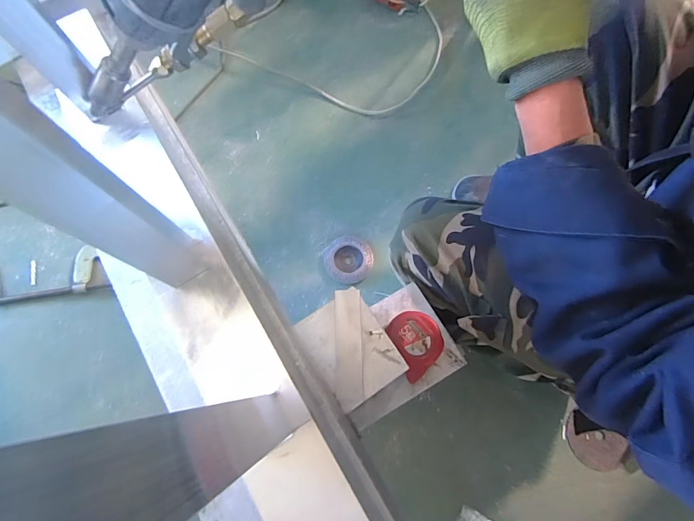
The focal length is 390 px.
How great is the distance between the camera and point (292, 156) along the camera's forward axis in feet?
2.659

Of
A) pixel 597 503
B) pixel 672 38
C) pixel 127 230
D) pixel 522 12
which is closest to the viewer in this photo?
pixel 127 230

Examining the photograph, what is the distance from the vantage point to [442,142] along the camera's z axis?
80.7cm

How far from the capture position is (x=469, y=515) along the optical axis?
1.955 ft

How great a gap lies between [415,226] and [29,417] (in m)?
0.729

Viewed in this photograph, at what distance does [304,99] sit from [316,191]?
0.221 metres

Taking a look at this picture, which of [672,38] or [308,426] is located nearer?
[308,426]

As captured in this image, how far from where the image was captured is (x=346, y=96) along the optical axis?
83.9 cm

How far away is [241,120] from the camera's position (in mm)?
824

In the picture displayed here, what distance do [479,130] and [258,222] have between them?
0.493 m

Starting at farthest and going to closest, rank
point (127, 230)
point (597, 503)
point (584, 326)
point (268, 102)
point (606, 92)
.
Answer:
point (268, 102)
point (597, 503)
point (606, 92)
point (584, 326)
point (127, 230)

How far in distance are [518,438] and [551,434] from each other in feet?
0.179

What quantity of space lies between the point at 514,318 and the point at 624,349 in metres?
0.170

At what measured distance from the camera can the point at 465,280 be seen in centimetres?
46.1

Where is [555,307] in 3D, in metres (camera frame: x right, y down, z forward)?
(0.162, 0.036, 0.300)

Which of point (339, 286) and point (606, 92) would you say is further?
point (339, 286)

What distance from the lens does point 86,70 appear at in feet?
0.871

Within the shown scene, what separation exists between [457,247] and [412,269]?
67 mm

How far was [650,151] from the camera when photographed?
0.406 meters

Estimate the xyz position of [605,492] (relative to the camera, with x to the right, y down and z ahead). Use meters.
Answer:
(0.415, 0.373, 0.620)

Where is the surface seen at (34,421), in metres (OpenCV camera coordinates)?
(-0.536, 0.275, 0.664)

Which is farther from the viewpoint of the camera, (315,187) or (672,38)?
(315,187)

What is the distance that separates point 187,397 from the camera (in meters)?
0.277
